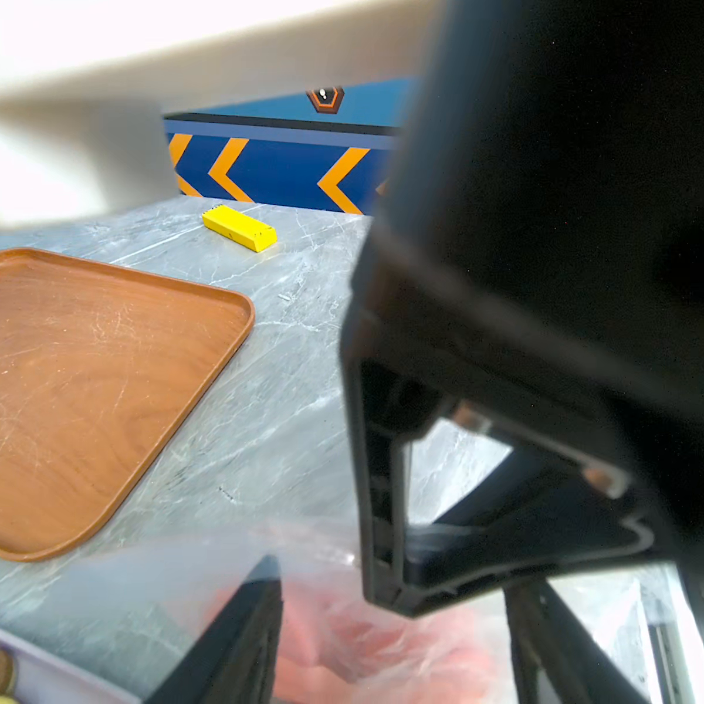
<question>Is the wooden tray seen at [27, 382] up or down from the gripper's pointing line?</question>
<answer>Down</answer>
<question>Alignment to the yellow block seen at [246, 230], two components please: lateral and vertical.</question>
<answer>Left: 6.3 in, up: 0.0 in</answer>
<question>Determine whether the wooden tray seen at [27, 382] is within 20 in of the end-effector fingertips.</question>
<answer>Yes</answer>
